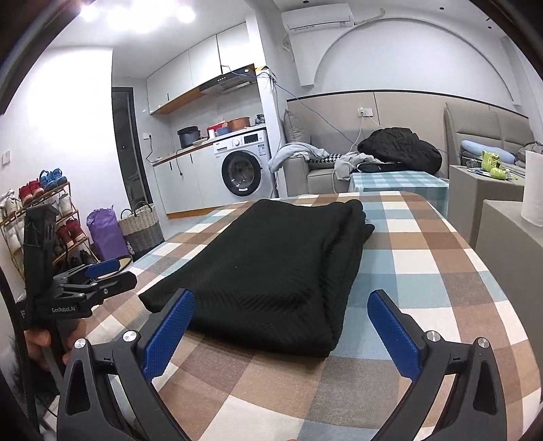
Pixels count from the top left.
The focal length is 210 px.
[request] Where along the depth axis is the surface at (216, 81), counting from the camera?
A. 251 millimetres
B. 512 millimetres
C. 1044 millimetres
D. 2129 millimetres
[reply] D
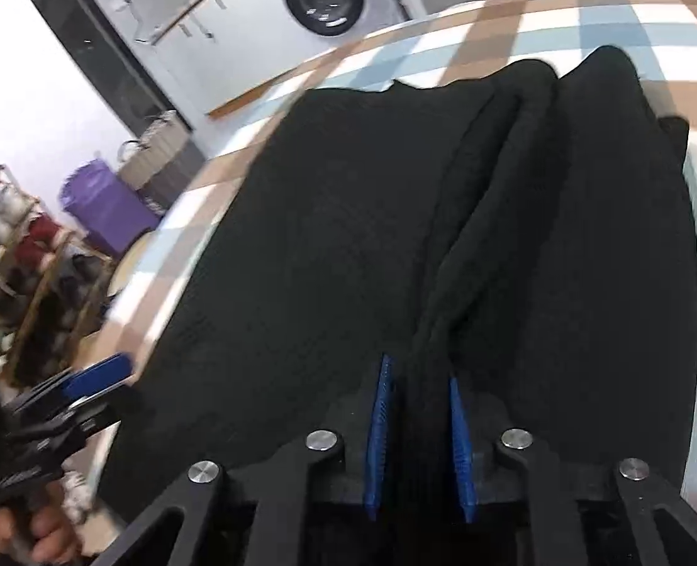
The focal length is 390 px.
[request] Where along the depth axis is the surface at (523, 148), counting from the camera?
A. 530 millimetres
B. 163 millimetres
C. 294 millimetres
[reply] B
